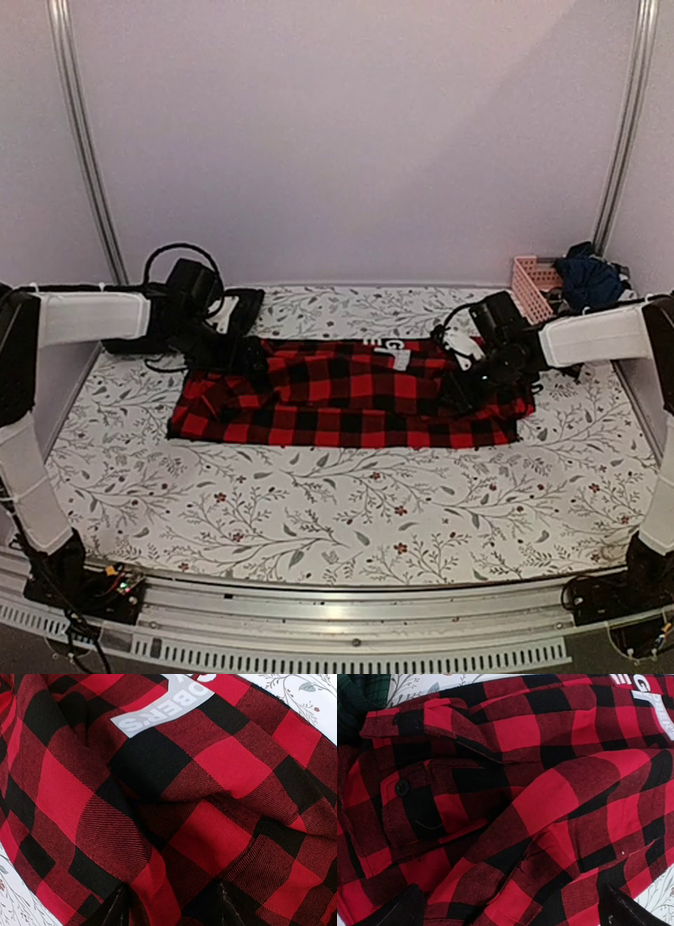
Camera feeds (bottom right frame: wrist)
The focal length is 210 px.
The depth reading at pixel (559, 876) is 0.160 m.
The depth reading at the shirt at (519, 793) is 0.139 m.
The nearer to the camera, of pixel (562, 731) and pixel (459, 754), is pixel (459, 754).
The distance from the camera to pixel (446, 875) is 0.141 m.
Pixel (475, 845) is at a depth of 0.142 m.
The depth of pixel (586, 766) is 0.136 m.
